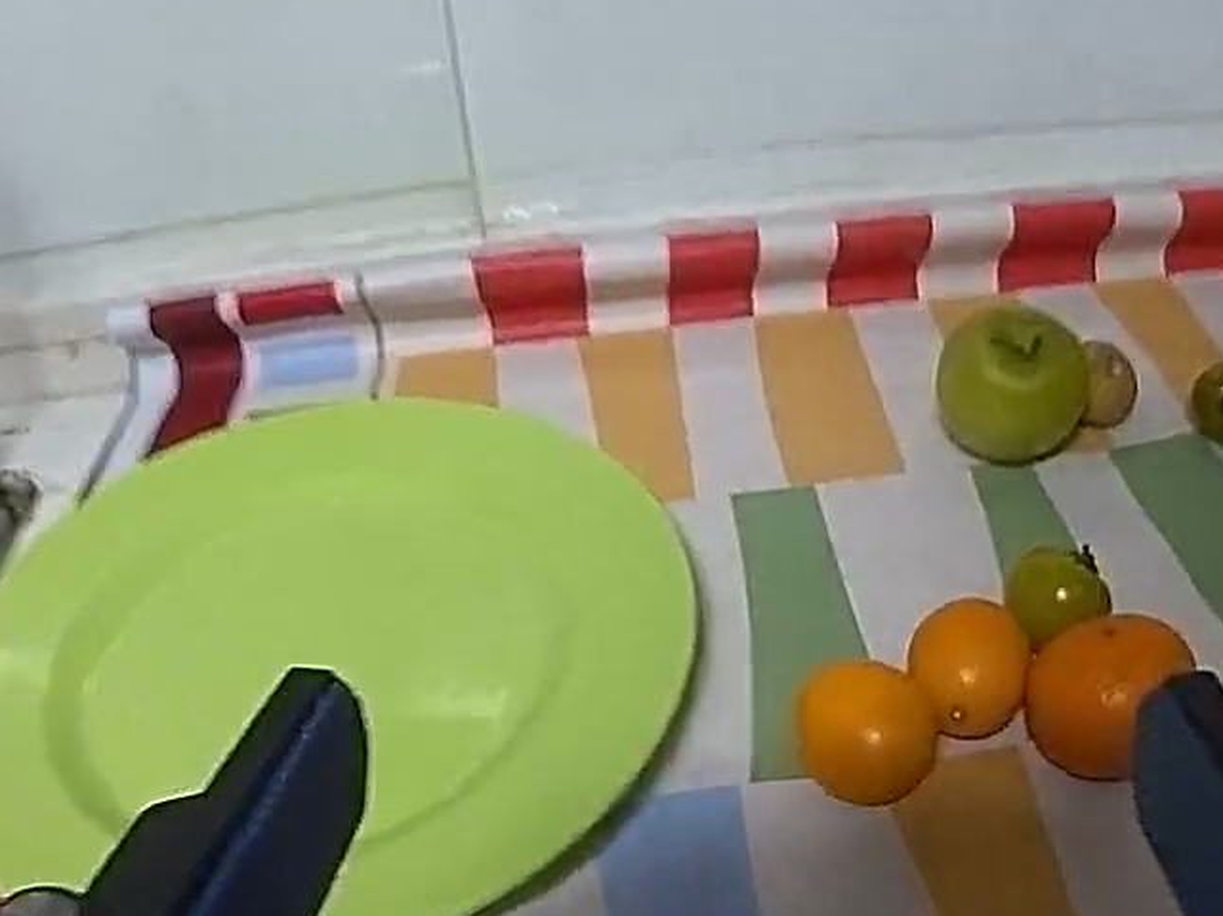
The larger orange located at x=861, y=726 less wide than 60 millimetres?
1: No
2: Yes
2

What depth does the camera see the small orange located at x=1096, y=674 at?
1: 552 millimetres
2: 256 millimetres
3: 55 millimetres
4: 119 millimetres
2

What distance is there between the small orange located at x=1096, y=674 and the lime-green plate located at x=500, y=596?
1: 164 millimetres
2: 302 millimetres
1

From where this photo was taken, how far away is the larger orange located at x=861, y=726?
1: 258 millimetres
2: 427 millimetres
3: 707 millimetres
1

